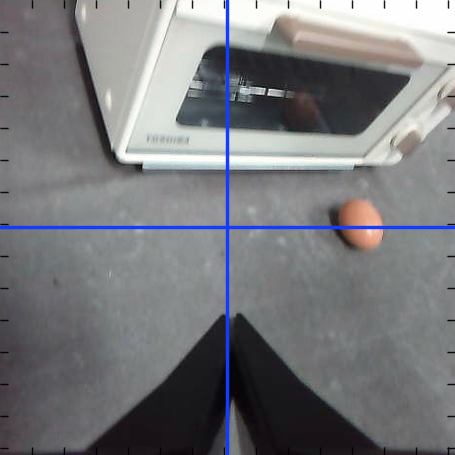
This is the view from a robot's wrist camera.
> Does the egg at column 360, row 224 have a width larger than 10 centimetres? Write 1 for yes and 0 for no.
0
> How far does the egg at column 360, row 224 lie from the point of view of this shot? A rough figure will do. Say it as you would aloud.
forty-eight centimetres
